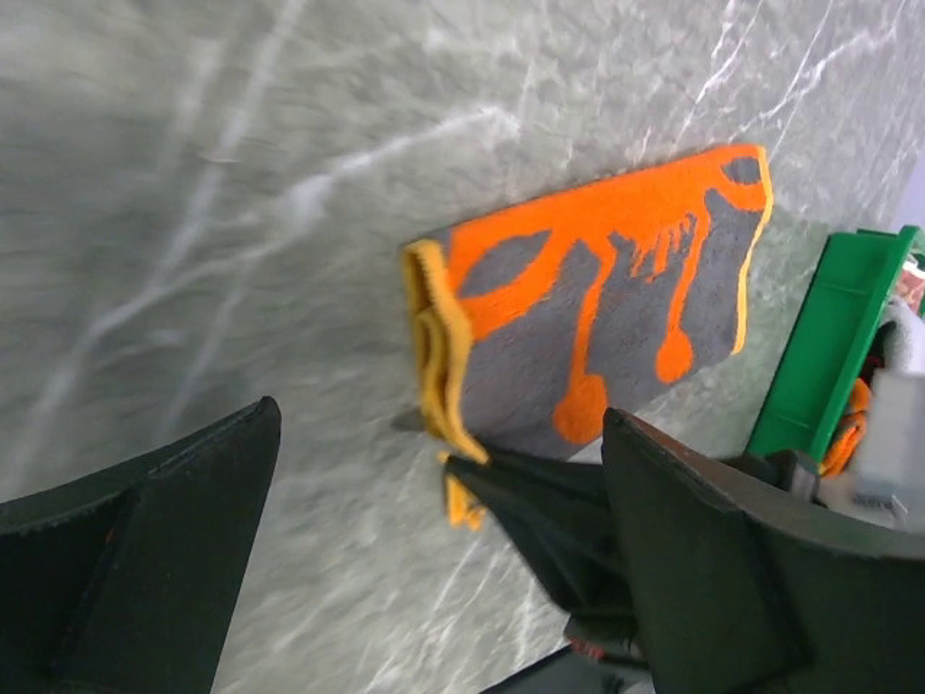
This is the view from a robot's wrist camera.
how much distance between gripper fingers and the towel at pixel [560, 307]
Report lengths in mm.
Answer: 111mm from the fingertips.
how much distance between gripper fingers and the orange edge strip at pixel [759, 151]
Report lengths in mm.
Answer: 301mm from the fingertips.
